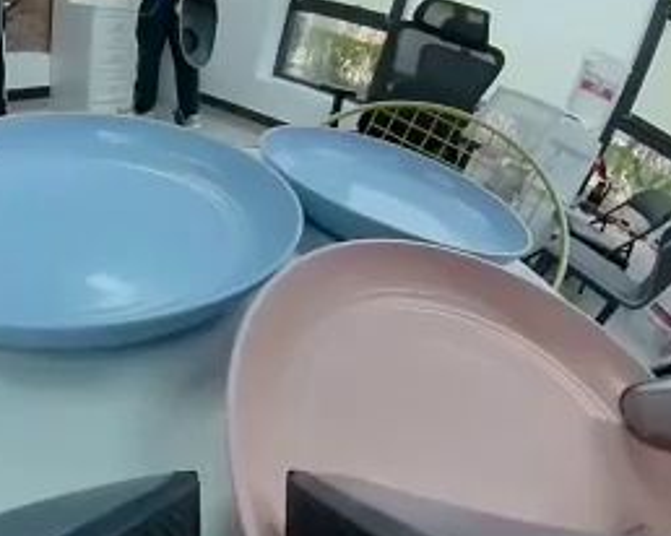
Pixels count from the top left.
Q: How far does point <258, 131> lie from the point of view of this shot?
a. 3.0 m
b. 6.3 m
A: a.
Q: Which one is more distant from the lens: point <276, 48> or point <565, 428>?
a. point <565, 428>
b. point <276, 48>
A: b.
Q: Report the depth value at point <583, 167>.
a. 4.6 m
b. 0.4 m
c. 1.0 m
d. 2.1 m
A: d.
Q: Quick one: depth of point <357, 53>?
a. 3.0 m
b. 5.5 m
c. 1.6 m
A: a.
